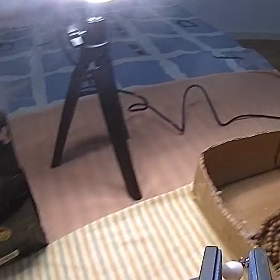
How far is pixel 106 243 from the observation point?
30.3 cm

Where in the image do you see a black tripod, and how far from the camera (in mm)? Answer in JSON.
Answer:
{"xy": [113, 114], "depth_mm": 331}

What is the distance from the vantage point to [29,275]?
10.81 inches

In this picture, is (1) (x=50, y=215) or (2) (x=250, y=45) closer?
(1) (x=50, y=215)

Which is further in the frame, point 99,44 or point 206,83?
point 206,83

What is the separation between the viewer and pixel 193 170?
39.0 centimetres

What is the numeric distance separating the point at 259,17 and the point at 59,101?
164.9 centimetres

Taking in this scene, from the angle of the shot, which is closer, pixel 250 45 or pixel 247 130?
pixel 247 130

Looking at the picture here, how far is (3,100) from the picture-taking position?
0.565 m

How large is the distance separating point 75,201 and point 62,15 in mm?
834

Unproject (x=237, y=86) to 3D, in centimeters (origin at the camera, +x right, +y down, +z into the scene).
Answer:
(18.5, -10.7, 57.9)

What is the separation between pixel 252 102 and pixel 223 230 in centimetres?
32.3

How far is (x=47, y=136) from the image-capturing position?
1.504ft

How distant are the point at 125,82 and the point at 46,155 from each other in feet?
0.824

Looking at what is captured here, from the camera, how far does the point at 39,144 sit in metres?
0.443

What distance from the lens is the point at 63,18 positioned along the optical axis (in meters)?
1.002

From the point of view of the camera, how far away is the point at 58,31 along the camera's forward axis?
0.905 m

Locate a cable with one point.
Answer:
(216, 112)

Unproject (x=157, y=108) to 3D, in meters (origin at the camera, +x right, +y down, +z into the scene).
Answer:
(0.028, -0.052, 0.512)
